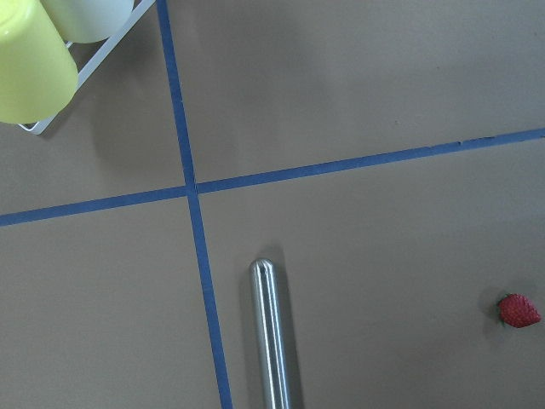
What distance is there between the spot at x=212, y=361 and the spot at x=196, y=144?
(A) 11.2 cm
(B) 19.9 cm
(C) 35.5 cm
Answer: (B)
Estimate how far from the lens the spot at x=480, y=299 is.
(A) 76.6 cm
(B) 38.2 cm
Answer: (B)
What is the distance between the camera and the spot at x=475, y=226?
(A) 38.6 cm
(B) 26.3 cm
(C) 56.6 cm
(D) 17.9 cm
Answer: (A)
